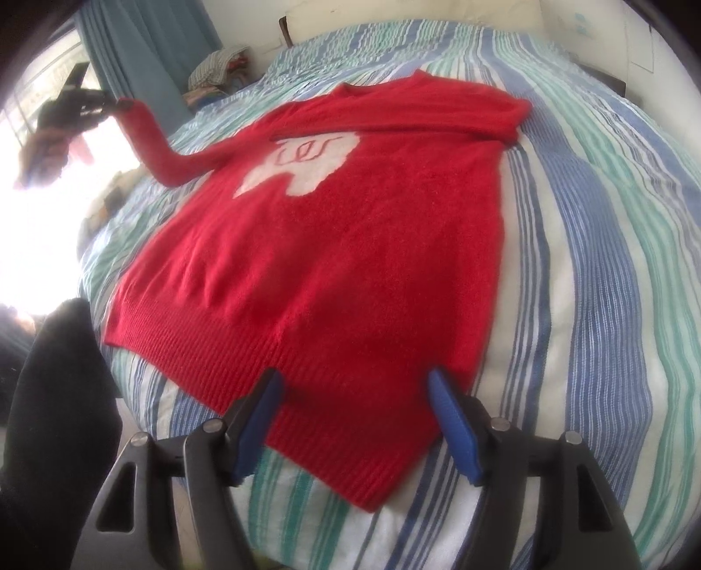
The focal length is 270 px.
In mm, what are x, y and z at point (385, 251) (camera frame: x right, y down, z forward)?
(16, -26, 139)

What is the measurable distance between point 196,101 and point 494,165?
7.623 ft

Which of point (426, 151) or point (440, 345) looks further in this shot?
point (426, 151)

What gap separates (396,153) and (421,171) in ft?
0.112

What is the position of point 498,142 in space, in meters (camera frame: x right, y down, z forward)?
(0.120, -0.132, 0.172)

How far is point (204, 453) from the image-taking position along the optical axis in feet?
0.189

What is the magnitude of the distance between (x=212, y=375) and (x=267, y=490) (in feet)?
0.219

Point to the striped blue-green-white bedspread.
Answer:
(592,263)

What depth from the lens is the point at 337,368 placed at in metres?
0.114

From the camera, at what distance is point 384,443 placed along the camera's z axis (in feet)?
0.310

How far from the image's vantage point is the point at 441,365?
0.105 metres

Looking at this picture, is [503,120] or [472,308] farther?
[503,120]

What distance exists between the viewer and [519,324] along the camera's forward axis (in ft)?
0.341

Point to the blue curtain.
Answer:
(149, 53)

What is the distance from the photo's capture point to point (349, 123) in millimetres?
244

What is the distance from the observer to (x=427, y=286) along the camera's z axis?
0.404 ft

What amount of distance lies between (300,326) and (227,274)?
0.072 m

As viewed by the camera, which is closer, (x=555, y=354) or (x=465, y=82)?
(x=555, y=354)

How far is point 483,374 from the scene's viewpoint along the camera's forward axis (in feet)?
0.327

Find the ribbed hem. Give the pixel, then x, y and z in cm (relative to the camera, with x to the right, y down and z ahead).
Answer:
[302,392], at (-2.2, 4.0, 11.2)
